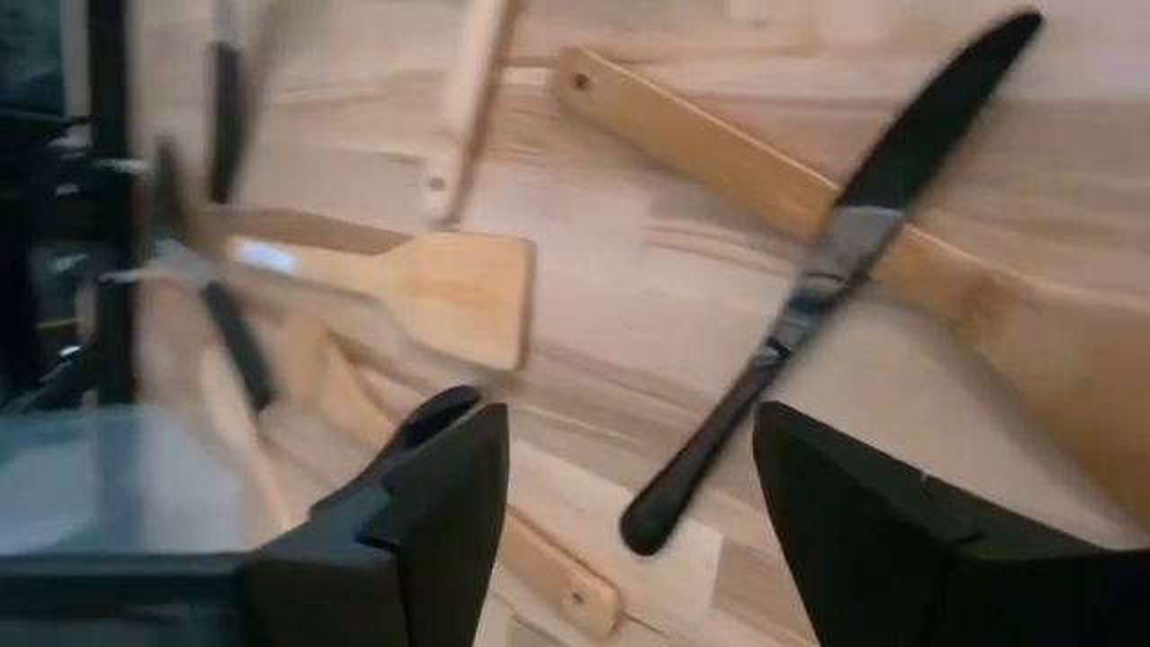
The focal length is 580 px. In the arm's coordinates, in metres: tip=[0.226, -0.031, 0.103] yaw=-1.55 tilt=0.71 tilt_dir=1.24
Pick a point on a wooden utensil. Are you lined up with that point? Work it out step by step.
Wooden utensil: pixel (1055, 333)
Going straight down, the gripper lands at: (831, 342)
Error right in the image ≈ 0.059 m
Error up in the image ≈ 0.010 m
Image right, in the arm's axes = (cos(yaw), sin(yaw)) = (cos(-1.55), sin(-1.55)) = (0.021, -1.000)
Image up, in the arm's axes = (-sin(yaw), cos(yaw)) = (1.000, 0.021)
Move = error right · image right + error up · image up = 0.059 · (0.021, -1.000) + 0.010 · (1.000, 0.021) = (0.011, -0.059) m
Goal = tip + move = (0.226, -0.031) + (0.011, -0.059) = (0.237, -0.090) m
Distance to move = √(0.011² + (-0.059)²) = 0.060 m
Lined up (within 0.02 m)? 0.060 ≥ 0.02, so no
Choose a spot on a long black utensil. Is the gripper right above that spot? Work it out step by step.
Long black utensil: pixel (868, 214)
Going straight down, the gripper lands at: (831, 342)
Error right in the image ≈ 0.010 m
Error up in the image ≈ 0.043 m
Image right, in the arm's axes = (cos(yaw), sin(yaw)) = (cos(-1.55), sin(-1.55)) = (0.021, -1.000)
Image up, in the arm's axes = (-sin(yaw), cos(yaw)) = (1.000, 0.021)
Move = error right · image right + error up · image up = 0.010 · (0.021, -1.000) + 0.043 · (1.000, 0.021) = (0.043, -0.009) m
Goal = tip + move = (0.226, -0.031) + (0.043, -0.009) = (0.269, -0.040) m
Distance to move = √(0.043² + (-0.009)²) = 0.044 m
Lined up (within 0.02 m)? 0.044 ≥ 0.02, so no
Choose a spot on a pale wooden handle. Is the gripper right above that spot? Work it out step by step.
Pale wooden handle: pixel (577, 592)
Going straight down, the gripper lands at: (831, 342)
Error right in the image ≈ -0.103 m
Error up in the image ≈ -0.127 m
Image right, in the arm's axes = (cos(yaw), sin(yaw)) = (cos(-1.55), sin(-1.55)) = (0.021, -1.000)
Image up, in the arm's axes = (-sin(yaw), cos(yaw)) = (1.000, 0.021)
Move = error right · image right + error up · image up = -0.103 · (0.021, -1.000) + (-0.127) · (1.000, 0.021) = (-0.129, 0.100) m
Goal = tip + move = (0.226, -0.031) + (-0.129, 0.100) = (0.097, 0.069) m
Distance to move = √((-0.129)² + 0.100²) = 0.163 m
Lined up (within 0.02 m)? 0.163 ≥ 0.02, so no
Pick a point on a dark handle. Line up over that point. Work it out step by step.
Dark handle: pixel (649, 520)
Going straight down, the gripper lands at: (831, 342)
Error right in the image ≈ -0.068 m
Error up in the image ≈ -0.083 m
Image right, in the arm's axes = (cos(yaw), sin(yaw)) = (cos(-1.55), sin(-1.55)) = (0.021, -1.000)
Image up, in the arm's axes = (-sin(yaw), cos(yaw)) = (1.000, 0.021)
Move = error right · image right + error up · image up = -0.068 · (0.021, -1.000) + (-0.083) · (1.000, 0.021) = (-0.084, 0.066) m
Goal = tip + move = (0.226, -0.031) + (-0.084, 0.066) = (0.142, 0.035) m
Distance to move = √((-0.084)² + 0.066²) = 0.107 m
Lined up before the move (within 0.02 m)? 0.107 ≥ 0.02, so no
